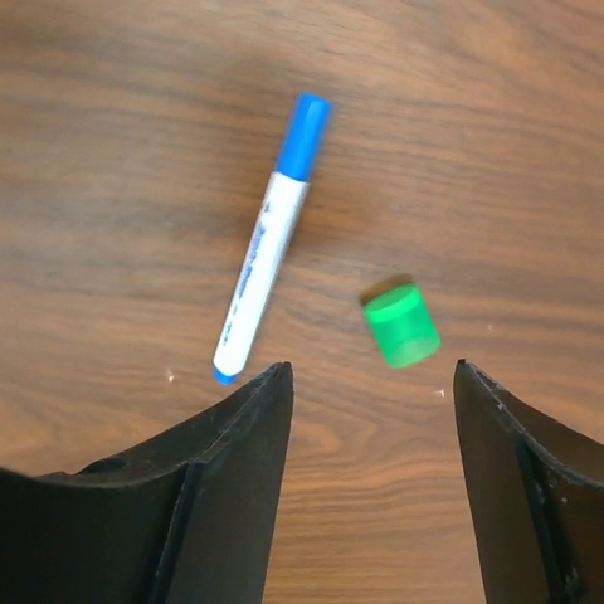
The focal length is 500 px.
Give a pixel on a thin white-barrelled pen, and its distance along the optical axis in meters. <266, 239>, 0.19 meters
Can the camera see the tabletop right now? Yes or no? yes
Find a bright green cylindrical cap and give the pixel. <400, 324>
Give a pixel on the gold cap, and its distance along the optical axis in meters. I'd need a view that shows the gold cap, and this one doesn't.
